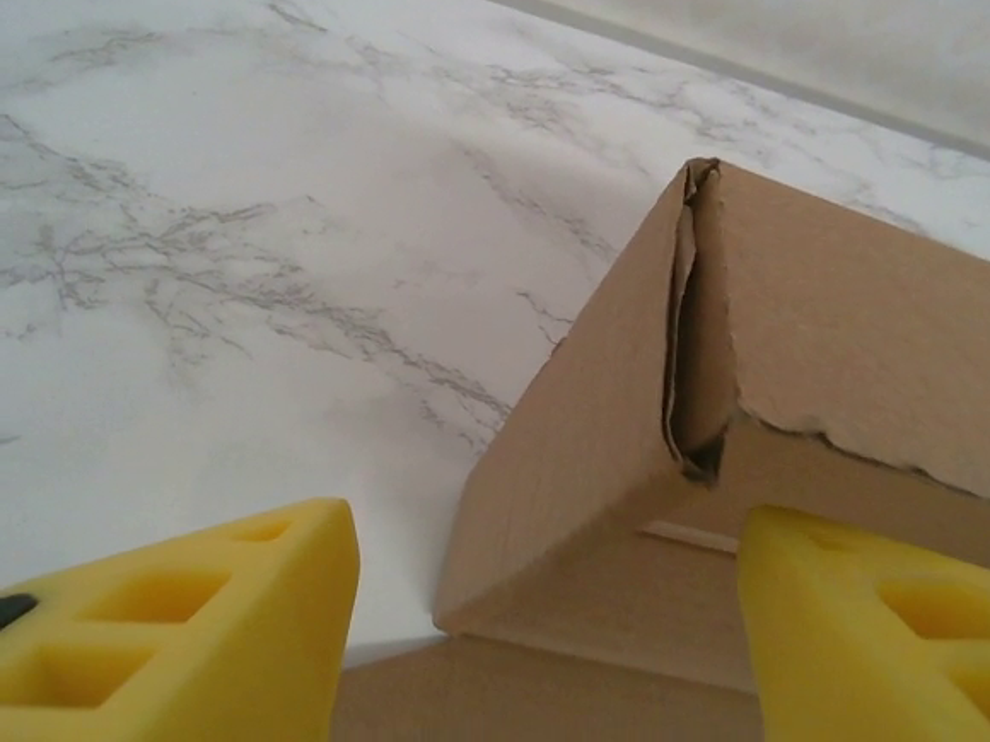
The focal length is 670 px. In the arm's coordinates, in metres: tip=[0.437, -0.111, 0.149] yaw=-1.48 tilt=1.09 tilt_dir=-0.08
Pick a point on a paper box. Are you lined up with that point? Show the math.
Paper box: at (581, 418)
Going straight down, the gripper lands at: (419, 640)
Gap right in the picture: about 0.010 m
Gap up in the picture: about 0.026 m
Picture right, in the arm's axes = (cos(yaw), sin(yaw)) = (cos(-1.48), sin(-1.48)) = (0.091, -0.996)
Picture up, in the arm's axes = (-sin(yaw), cos(yaw)) = (0.996, 0.091)
Move = gap right * picture right + gap up * picture up = 0.010 * (0.091, -0.996) + 0.026 * (0.996, 0.091) = (0.027, -0.008) m
Target = tip + move = (0.437, -0.111) + (0.027, -0.008) = (0.464, -0.119) m
Length of the move = sqrt(0.027^2 + (-0.008)^2) = 0.028 m
Lined up (within 0.02 m)? 0.028 >= 0.02, so no
